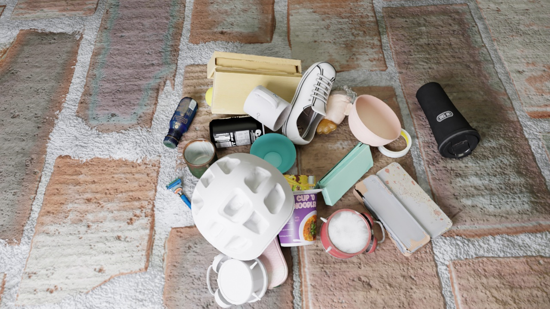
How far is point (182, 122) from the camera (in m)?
1.10
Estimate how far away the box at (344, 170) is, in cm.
101.2
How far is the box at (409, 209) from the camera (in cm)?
98.5
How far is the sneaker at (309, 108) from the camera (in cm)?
106.2
